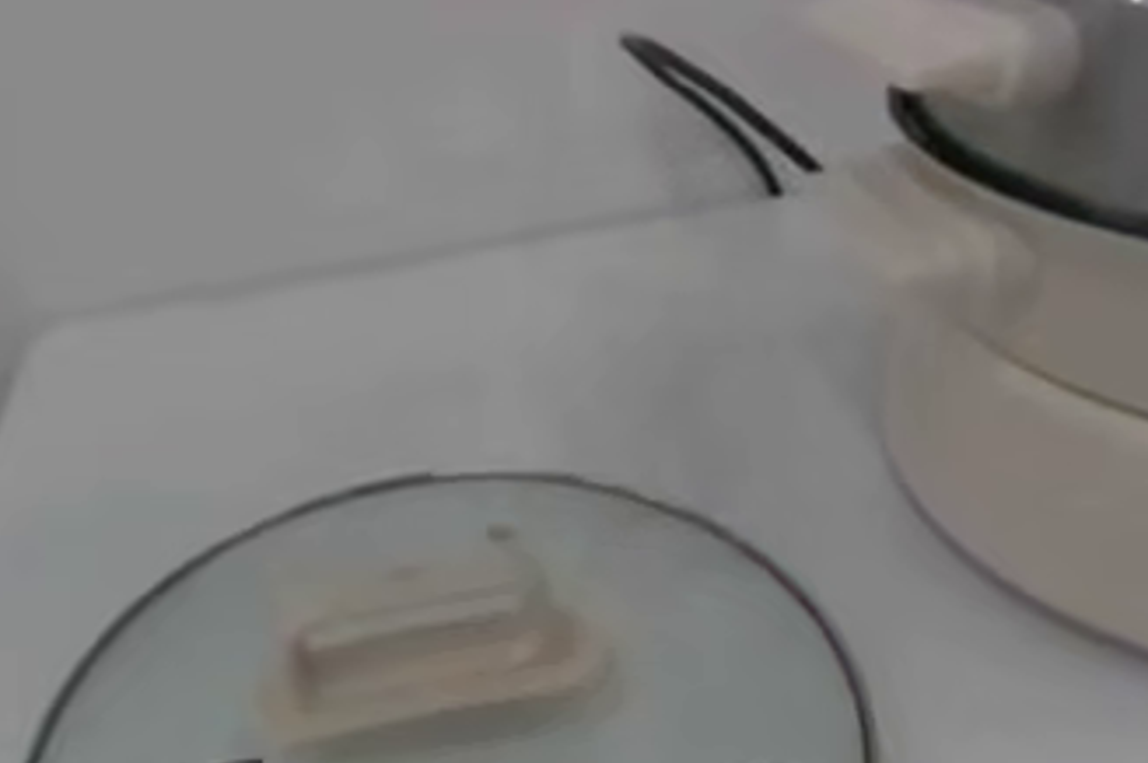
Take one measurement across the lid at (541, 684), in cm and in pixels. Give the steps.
Actual span ≈ 26.5 cm
Edges: (68, 684), (855, 684)
Span in pixels = 855 − 68 = 787 px
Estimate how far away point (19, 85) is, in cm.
57.3
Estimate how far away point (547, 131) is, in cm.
62.4
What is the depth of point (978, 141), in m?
0.333
